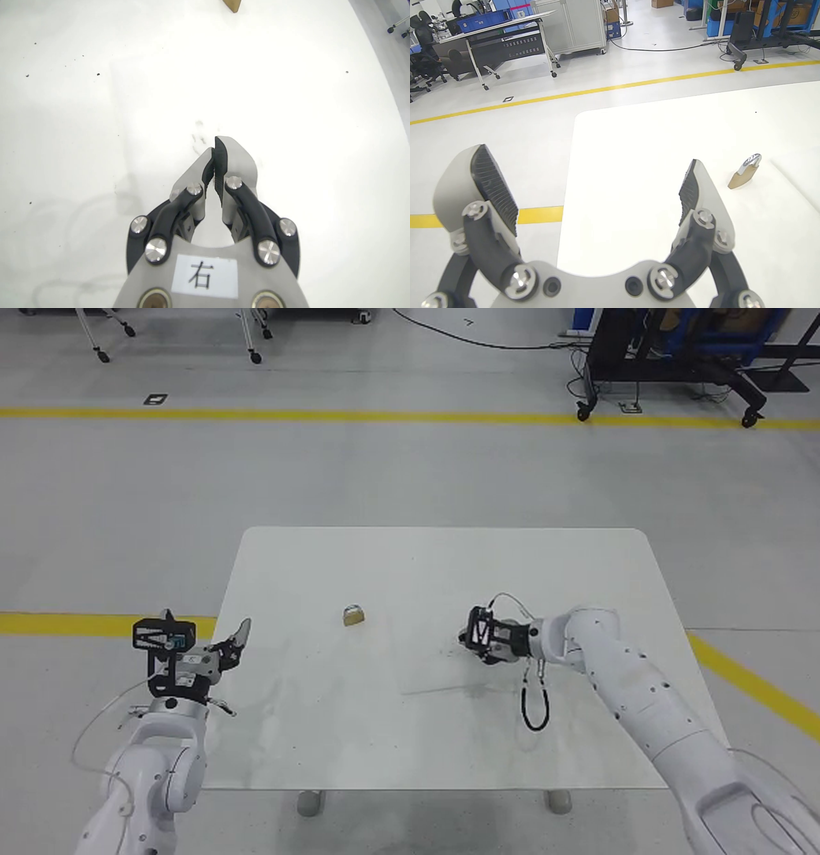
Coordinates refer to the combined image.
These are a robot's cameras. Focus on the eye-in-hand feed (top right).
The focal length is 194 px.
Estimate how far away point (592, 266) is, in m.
0.260
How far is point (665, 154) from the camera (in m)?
0.371
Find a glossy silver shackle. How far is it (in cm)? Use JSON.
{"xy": [754, 159], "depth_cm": 27.6}
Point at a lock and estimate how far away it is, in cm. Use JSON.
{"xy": [740, 180], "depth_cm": 29.7}
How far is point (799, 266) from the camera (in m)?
0.214
